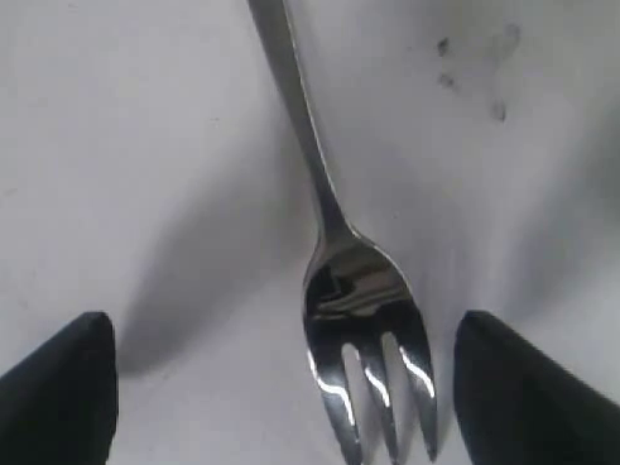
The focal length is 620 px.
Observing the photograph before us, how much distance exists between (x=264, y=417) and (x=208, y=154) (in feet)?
0.19

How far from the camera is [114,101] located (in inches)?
5.15

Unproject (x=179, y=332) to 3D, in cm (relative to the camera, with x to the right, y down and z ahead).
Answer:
(-2.8, 2.2, 13.5)

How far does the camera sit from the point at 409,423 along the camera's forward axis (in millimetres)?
140

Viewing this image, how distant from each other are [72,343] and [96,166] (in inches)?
1.77

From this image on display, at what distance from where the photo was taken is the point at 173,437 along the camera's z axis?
13.5 cm

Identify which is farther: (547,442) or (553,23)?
(553,23)

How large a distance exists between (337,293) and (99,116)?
0.06 metres

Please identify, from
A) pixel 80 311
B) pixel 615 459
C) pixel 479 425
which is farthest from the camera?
pixel 80 311

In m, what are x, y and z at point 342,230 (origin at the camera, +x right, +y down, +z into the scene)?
(0.007, 0.000, 0.135)

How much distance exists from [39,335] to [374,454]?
2.99 inches

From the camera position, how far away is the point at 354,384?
139 millimetres

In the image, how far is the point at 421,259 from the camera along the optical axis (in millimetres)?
139

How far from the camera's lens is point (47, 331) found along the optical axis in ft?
0.43

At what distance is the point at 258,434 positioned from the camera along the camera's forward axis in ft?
0.45

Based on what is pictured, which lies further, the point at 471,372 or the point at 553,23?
the point at 553,23

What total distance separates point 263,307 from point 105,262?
1.39 inches

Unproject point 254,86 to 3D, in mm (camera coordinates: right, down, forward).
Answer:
(-12, -32, 134)

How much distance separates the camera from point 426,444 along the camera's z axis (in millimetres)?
140

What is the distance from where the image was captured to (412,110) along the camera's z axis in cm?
13.7

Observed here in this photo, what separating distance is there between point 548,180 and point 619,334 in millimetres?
37

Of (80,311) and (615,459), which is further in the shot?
(80,311)

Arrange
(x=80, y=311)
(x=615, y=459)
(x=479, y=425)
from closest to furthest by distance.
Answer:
(x=615, y=459), (x=479, y=425), (x=80, y=311)
